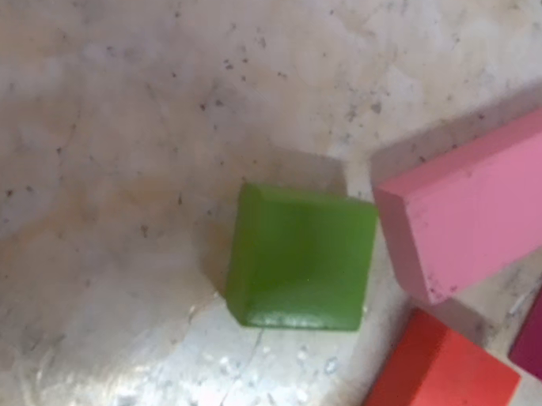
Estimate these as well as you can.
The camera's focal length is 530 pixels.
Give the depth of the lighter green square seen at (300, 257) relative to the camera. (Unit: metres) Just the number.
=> 0.122
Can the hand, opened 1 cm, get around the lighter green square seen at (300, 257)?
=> no
